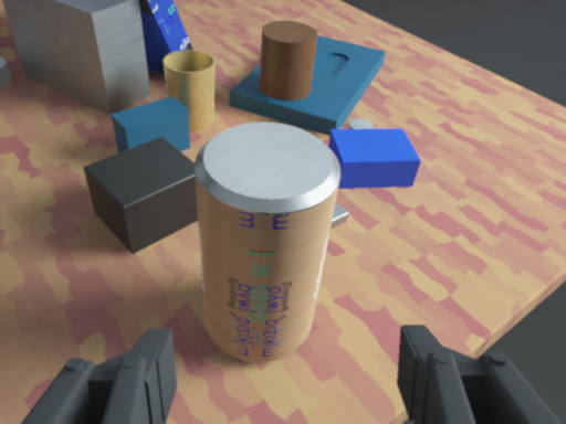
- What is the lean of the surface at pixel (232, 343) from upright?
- 0 degrees.
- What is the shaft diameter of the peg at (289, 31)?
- 2.0 inches.
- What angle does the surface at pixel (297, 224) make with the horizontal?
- 90 degrees.
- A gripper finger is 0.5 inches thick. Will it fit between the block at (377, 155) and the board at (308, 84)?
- Yes.
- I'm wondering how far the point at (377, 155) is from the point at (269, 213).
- 8.5 inches.
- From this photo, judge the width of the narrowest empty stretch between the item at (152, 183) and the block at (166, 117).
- 1.2 inches.
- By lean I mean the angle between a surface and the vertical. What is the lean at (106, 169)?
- 90 degrees.
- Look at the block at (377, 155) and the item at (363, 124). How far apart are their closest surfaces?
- 1.4 inches.
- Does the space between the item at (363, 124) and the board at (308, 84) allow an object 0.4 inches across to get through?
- No.
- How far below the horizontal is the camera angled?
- 42 degrees.
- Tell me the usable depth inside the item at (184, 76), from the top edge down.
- 2.2 inches.
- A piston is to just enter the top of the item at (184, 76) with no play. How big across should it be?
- 1.6 inches.
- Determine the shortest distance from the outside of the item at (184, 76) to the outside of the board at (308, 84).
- 1.0 inches.
